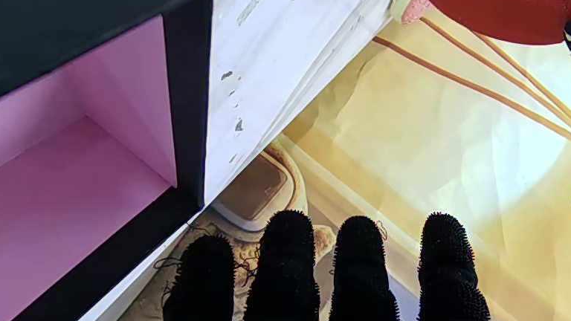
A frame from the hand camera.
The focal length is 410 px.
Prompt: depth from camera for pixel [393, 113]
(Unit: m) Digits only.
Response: 0.606

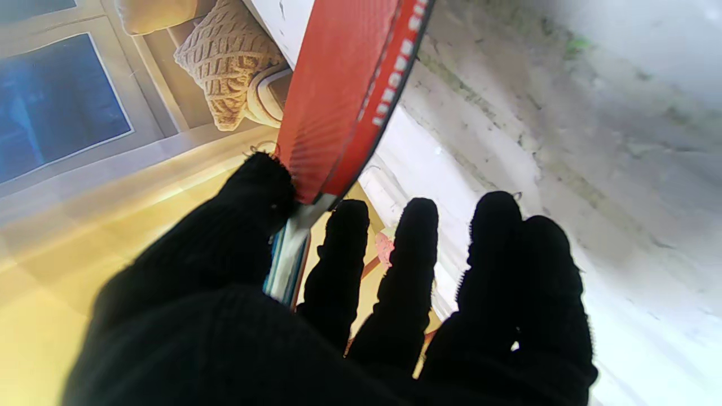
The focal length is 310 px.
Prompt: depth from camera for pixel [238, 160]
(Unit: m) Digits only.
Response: 0.490

